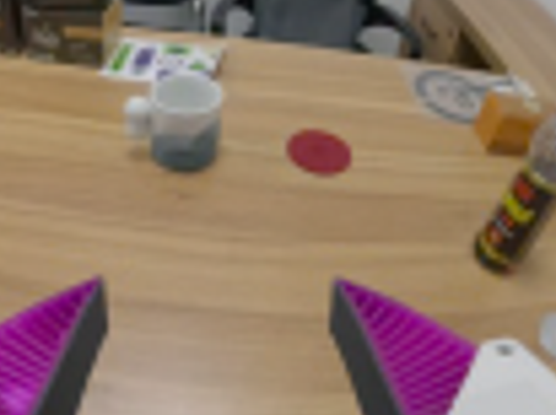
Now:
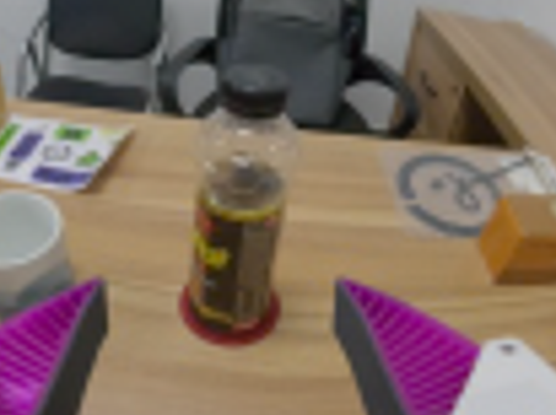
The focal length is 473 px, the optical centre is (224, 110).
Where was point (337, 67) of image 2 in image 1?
[354, 12]
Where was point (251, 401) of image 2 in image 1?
[343, 204]
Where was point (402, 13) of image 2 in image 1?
out of view
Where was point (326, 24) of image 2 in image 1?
out of view
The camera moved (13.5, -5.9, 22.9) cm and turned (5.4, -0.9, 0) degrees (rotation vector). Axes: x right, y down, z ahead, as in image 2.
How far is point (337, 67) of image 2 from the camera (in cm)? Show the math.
In image 1: (354, 12)
Lens distortion: too large to triangulate
Depth by eye ≈ 120.9 cm
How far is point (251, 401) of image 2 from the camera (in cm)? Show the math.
In image 1: (343, 204)
Lens distortion: too large to triangulate
Depth by eye ≈ 31.9 cm
